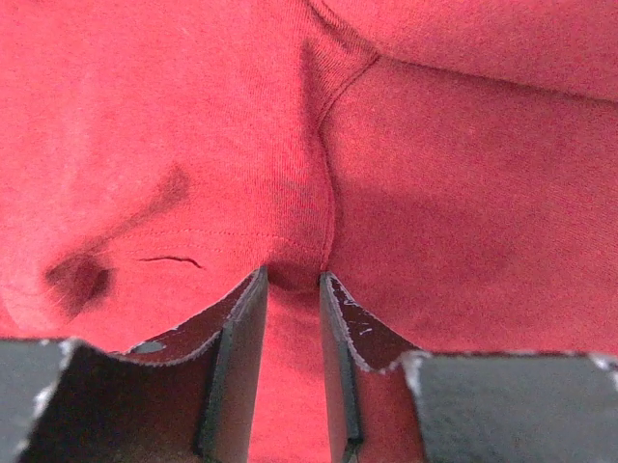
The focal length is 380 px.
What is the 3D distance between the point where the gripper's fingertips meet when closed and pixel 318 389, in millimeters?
71

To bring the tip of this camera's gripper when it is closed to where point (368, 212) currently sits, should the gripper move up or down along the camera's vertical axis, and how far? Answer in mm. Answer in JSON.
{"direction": "up", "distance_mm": 25}

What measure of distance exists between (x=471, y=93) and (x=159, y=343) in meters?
0.108

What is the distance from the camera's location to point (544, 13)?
9.6cm

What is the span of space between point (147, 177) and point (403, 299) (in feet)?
0.356

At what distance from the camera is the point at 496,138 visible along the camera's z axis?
11.6cm

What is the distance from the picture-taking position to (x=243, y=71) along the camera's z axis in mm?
122

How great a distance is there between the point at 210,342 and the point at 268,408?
0.142m

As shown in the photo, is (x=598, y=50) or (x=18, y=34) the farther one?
(x=18, y=34)

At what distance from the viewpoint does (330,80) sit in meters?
0.119

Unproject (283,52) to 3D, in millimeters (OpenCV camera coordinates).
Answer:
(-7, -55, 115)

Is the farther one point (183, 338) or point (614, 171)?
point (614, 171)

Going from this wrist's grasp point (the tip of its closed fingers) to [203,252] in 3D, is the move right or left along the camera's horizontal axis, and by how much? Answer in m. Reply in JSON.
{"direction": "left", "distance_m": 0.037}

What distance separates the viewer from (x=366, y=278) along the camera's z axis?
148mm

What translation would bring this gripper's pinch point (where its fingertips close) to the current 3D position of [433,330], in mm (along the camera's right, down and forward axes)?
(57, 22, 5)

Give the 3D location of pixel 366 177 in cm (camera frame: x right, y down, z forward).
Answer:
(2.0, -1.9, 13.0)

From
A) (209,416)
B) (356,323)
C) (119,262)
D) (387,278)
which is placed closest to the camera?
(209,416)

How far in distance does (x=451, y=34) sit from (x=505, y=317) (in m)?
0.103

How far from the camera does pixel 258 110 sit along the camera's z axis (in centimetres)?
12.5

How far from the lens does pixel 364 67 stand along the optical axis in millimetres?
115

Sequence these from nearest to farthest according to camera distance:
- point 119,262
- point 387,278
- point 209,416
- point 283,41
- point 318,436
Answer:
point 209,416
point 283,41
point 387,278
point 119,262
point 318,436

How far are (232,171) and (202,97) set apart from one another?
0.087 feet

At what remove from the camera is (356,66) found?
0.115 metres

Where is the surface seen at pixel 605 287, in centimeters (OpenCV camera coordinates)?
(10.4, 1.9, 13.0)

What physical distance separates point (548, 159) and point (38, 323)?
21.5 cm

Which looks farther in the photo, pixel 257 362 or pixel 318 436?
pixel 318 436

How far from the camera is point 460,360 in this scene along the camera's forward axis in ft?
0.108
